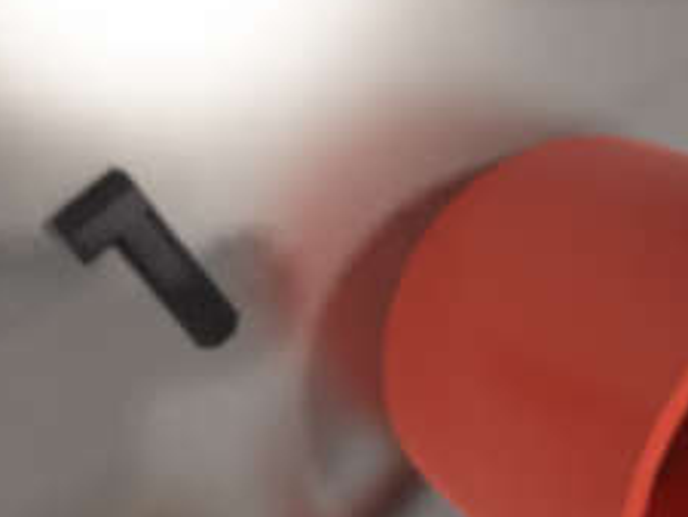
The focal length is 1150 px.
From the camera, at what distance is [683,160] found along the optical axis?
0.212 metres

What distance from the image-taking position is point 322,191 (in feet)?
0.713

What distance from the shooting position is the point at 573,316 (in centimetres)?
18.3

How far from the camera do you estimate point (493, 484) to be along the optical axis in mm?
196
